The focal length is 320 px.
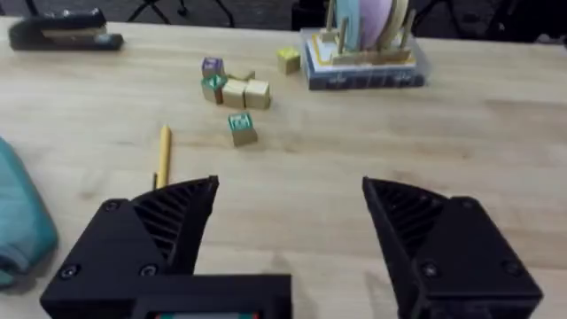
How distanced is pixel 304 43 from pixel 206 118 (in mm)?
215

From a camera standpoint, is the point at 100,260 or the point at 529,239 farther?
the point at 529,239

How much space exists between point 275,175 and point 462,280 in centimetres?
31.2

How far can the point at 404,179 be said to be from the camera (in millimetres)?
407

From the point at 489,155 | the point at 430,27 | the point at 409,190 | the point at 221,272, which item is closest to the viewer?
the point at 409,190

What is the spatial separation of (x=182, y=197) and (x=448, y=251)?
0.384ft

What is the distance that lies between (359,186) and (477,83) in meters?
0.31

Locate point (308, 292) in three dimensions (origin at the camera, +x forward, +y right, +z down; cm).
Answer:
(31.7, 2.1, 13.5)

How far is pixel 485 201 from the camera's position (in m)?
0.39

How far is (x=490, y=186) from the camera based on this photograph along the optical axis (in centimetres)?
40.3

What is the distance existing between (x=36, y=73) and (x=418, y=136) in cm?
61.0

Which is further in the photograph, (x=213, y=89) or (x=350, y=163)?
(x=213, y=89)

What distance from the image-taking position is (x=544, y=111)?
0.50 m

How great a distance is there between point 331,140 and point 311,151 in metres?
0.04

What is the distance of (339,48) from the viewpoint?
1.626 feet

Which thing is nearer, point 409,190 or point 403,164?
point 409,190

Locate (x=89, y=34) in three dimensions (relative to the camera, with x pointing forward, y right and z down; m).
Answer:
(0.566, -0.345, -0.211)

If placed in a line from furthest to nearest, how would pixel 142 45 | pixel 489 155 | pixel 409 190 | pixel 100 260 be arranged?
pixel 142 45, pixel 489 155, pixel 409 190, pixel 100 260

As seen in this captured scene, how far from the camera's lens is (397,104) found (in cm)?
50.1

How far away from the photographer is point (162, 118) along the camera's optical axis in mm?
469

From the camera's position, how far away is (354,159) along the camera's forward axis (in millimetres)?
426

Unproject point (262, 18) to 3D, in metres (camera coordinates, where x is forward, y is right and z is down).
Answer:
(2.451, -0.186, -1.034)

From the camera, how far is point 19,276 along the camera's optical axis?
0.31 metres
